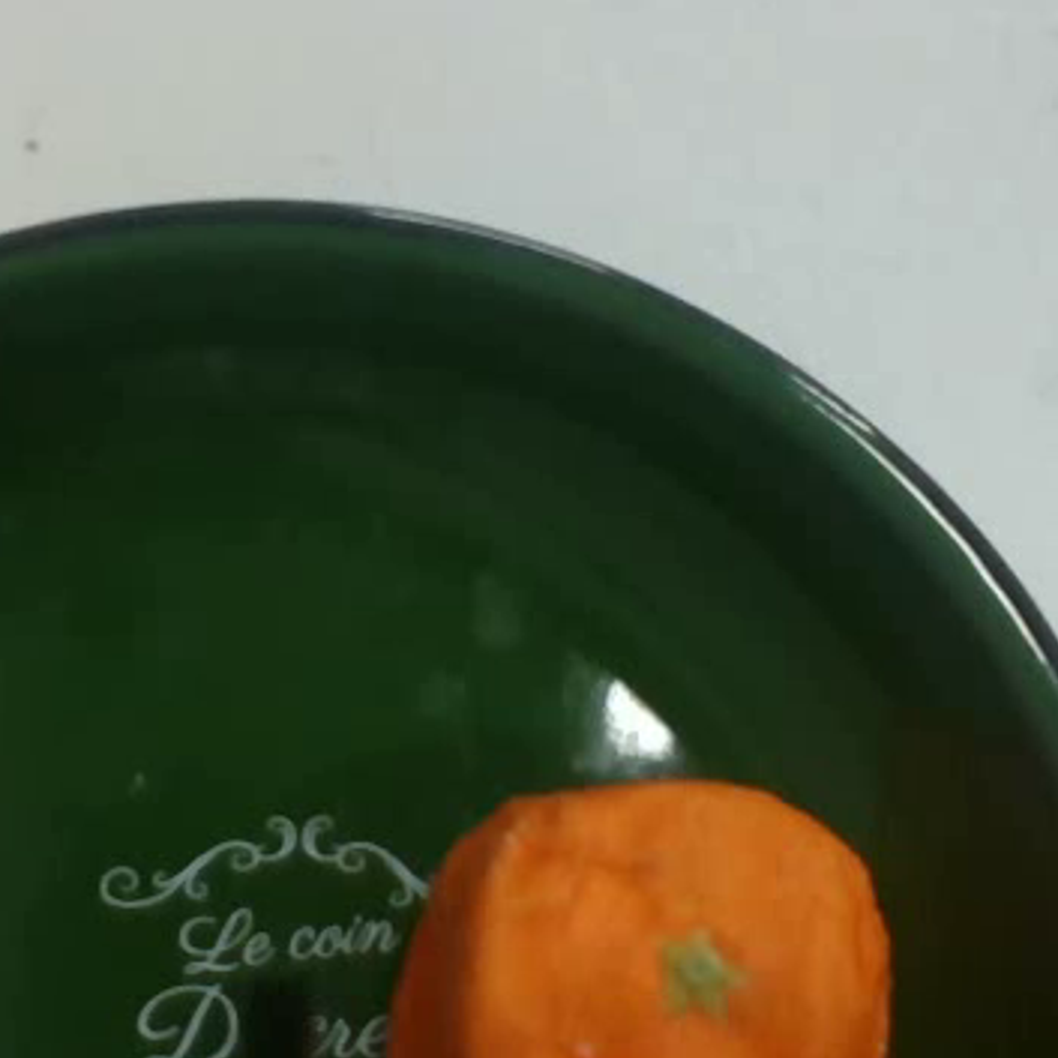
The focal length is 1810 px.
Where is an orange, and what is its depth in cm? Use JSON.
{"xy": [645, 1023], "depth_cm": 19.4}
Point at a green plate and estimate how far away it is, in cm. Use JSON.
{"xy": [43, 588], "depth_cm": 26.1}
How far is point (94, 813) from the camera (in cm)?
25.2
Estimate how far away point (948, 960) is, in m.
0.24
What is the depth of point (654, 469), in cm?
25.8
